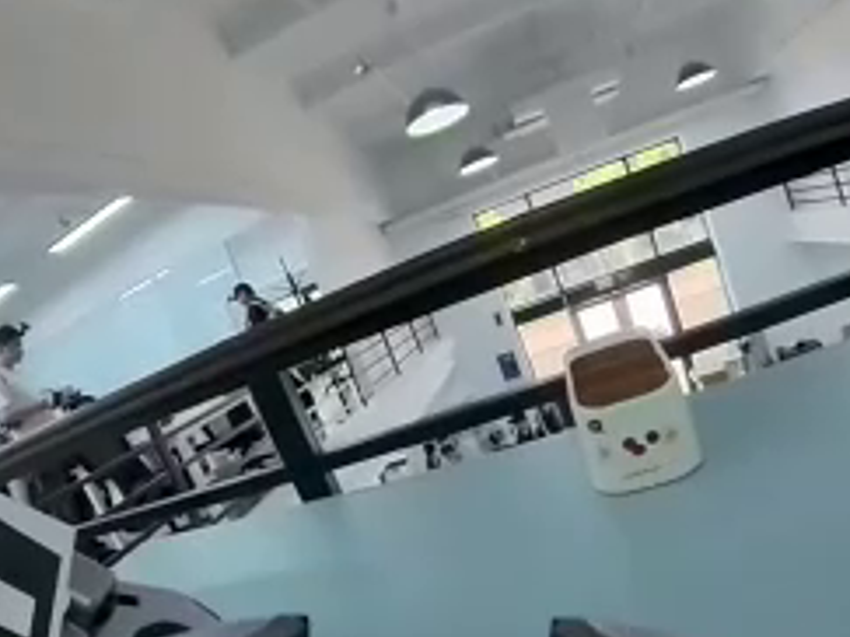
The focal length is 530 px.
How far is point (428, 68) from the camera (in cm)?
526.2
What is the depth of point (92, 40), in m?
2.876
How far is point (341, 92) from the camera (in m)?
5.373
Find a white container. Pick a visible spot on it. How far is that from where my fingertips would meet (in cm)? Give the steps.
Where the fingertips would meet: at (380, 605), depth ≈ 10.7 cm
White container: at (627, 414), depth ≈ 42.1 cm
Ahead = object depth - fingertip depth = 42.1 - 10.7 = 31.4 cm
Right of the fingertips ≈ 18.6 cm
Down from the fingertips ≈ -0.5 cm
Straight-line distance = sqrt(ahead^2 + right^2 + down^2) = sqrt(31.4^2 + 18.6^2 + (-0.5)^2) = 36.5 cm
